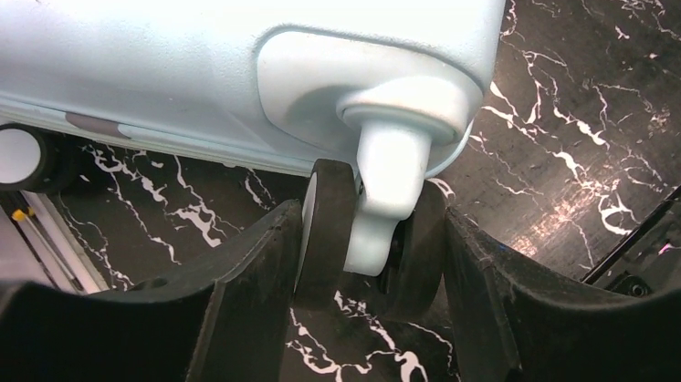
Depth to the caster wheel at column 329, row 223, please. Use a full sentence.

The z-distance from the camera to the caster wheel at column 329, row 223 is 12.2 cm.

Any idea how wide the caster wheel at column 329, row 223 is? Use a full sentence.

From the image, the width of the caster wheel at column 329, row 223 is estimated at 1.4 cm.

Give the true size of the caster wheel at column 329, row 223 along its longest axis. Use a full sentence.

The estimate for the length of the caster wheel at column 329, row 223 is 4.9 cm.

